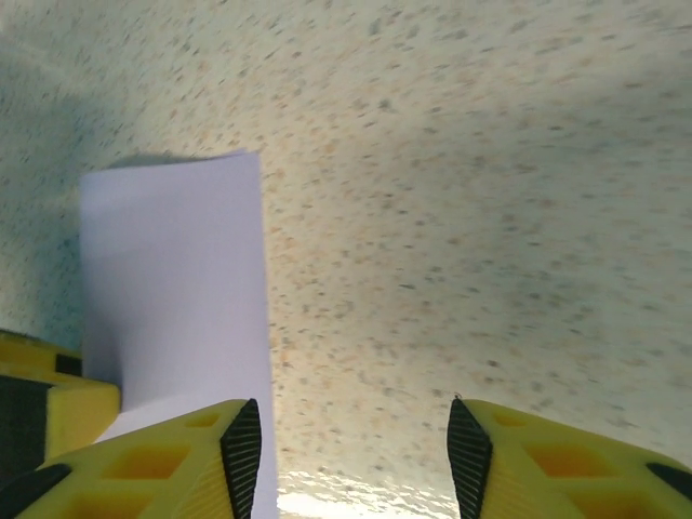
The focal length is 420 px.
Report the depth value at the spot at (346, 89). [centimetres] 16.6 cm.
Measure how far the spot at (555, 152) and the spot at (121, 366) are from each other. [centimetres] 21.0 cm.
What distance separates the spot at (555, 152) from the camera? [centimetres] 13.4 cm.
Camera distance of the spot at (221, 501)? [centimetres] 7.0 cm.
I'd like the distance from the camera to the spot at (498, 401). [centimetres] 13.6 cm.
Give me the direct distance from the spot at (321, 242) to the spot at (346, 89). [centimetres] 6.1 cm.
